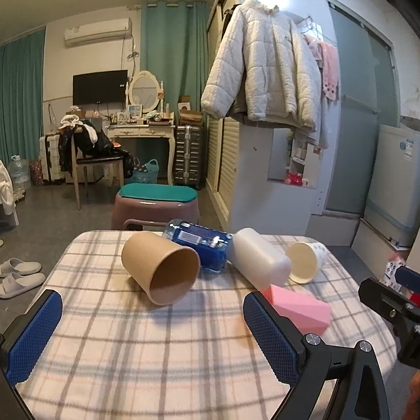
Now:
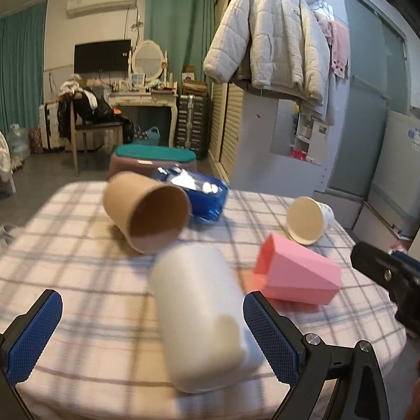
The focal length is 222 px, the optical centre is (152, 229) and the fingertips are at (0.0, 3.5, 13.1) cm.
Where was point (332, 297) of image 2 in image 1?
[324, 330]
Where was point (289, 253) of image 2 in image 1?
[286, 302]
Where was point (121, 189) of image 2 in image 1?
[139, 248]
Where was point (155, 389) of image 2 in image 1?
[181, 417]
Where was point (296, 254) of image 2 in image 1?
[291, 302]
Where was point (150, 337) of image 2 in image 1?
[174, 376]
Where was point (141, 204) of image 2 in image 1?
[160, 266]
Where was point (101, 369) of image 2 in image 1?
[135, 405]
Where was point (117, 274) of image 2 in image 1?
[140, 325]
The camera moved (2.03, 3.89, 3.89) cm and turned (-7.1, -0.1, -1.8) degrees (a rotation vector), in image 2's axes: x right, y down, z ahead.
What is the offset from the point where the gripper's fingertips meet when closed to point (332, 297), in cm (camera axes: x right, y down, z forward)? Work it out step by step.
In image 1: (324, 330)
Lens distortion: too large to triangulate
Depth ≈ 17.0 cm
Right of the camera ≈ 19.4 cm
Down from the camera ≈ 7.3 cm
Offset = (right, down, depth) - fingertips = (19.4, 7.3, 17.0) - (0.0, 3.5, 13.1) = (19.4, 3.8, 3.9) cm
Between the fingers? no
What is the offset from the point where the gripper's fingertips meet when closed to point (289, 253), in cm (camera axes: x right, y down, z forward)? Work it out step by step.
In image 1: (286, 302)
Lens distortion: too large to triangulate
Depth ≈ 18.1 cm
Right of the camera ≈ 13.2 cm
Down from the camera ≈ 2.3 cm
Offset = (right, down, depth) - fingertips = (13.2, 2.3, 18.1) - (0.0, 3.5, 13.1) = (13.2, -1.2, 5.0) cm
Between the fingers? no
